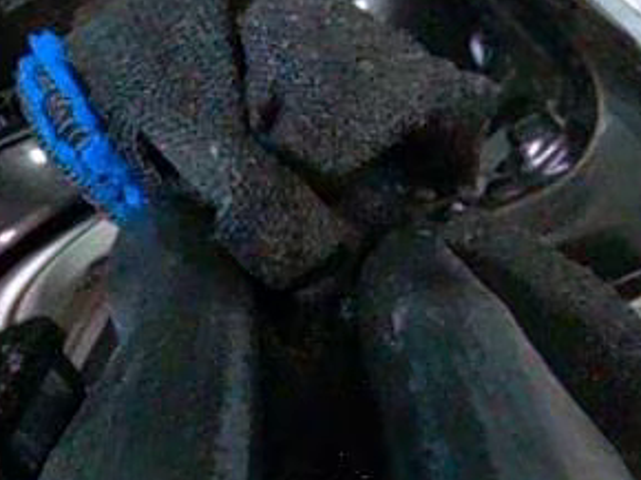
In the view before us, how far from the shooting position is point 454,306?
0.077 metres

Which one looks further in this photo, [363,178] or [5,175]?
[5,175]

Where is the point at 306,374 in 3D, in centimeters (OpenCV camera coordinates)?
(-0.2, 1.3, 8.7)

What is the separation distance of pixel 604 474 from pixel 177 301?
35 mm

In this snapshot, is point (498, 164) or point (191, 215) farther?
point (498, 164)

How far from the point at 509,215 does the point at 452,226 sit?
27.9 cm

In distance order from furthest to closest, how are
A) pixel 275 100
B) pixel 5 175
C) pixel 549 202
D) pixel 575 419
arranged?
1. pixel 5 175
2. pixel 549 202
3. pixel 275 100
4. pixel 575 419

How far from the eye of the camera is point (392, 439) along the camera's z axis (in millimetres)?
72

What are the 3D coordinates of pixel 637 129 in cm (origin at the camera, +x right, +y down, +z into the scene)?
(13.0, -4.6, 38.0)

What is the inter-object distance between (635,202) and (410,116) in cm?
30.5

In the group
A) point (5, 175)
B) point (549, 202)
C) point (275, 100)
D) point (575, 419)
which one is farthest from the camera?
point (5, 175)

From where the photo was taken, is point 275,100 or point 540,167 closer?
point 275,100

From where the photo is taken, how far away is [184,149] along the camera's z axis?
0.088m

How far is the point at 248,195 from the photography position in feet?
0.276

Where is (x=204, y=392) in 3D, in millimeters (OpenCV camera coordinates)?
(-9, 11, 67)

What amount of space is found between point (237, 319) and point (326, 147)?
0.077 ft

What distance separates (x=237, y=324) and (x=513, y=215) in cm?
30.9

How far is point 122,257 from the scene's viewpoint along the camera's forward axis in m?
0.088

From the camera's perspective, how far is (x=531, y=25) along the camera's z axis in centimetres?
48.2

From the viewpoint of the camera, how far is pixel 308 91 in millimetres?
93

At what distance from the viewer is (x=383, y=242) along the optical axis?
0.291ft

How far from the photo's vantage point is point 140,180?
94mm
